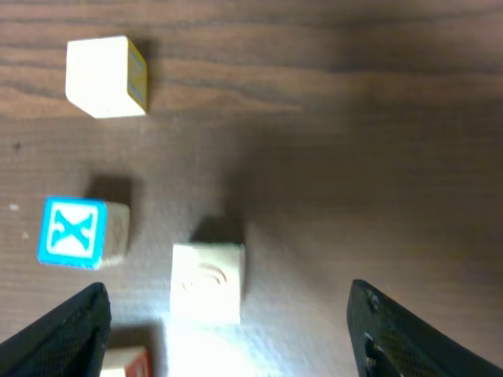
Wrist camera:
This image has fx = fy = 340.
A box must be placed so both the snail-picture block near column 208, row 263 and the cyan-marked block near column 86, row 223 are to its right in the image. Which one should it sit just beside, the snail-picture block near column 208, row 263 or the cyan-marked block near column 86, row 223?
Answer:
The cyan-marked block
Splitting the image with a vertical line between the cyan-marked block near column 86, row 223 and the snail-picture block near column 208, row 263, is the snail-picture block near column 208, row 263 in the right or left part?
Answer:
Right
